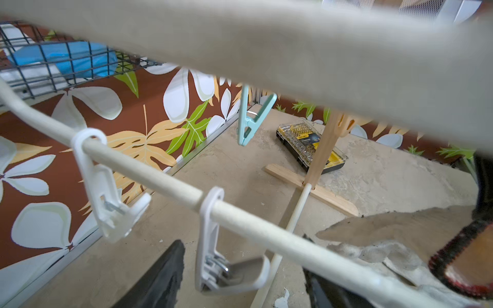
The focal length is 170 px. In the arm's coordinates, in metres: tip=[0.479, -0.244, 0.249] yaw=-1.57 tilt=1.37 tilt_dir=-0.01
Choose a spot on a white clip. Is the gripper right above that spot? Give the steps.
White clip: at (117, 217)
Spot straight below the gripper: below the image
Gap right in the image ≈ -0.071 m
Gap up in the image ≈ 0.011 m
Image right, in the arm's axes = (cos(yaw), sin(yaw)) = (cos(-1.57), sin(-1.57)) = (0.001, -1.000)
Image up, in the arm's axes = (-sin(yaw), cos(yaw)) = (1.000, 0.001)
Move = gap right × image right + gap up × image up = -0.071 × (0.001, -1.000) + 0.011 × (1.000, 0.001) = (0.011, 0.071) m
Target = tip + move = (0.479, -0.244) + (0.011, 0.071) = (0.490, -0.173) m
Length of the move = √(0.011² + 0.071²) = 0.072 m
Lined up (within 0.02 m)? 0.072 ≥ 0.02, so no
